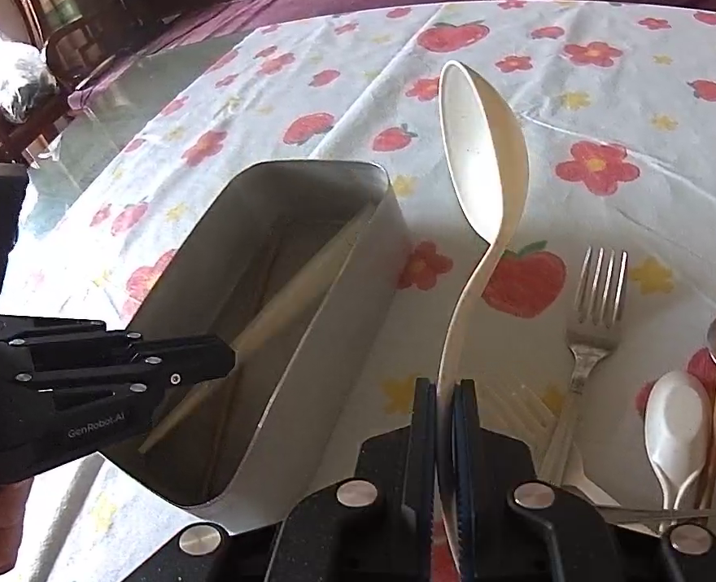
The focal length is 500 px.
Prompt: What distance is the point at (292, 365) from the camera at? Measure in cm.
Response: The camera is 21.0 cm from the point at (292, 365).

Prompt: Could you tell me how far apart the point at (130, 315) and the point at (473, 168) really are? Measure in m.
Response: roughly 0.305 m

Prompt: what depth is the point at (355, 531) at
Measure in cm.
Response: Roughly 7.5 cm.

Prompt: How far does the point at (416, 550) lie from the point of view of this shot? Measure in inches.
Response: 2.8 in or so.

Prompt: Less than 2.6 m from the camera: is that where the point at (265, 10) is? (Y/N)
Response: Y

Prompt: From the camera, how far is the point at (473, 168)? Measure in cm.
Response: About 15.7 cm from the camera.

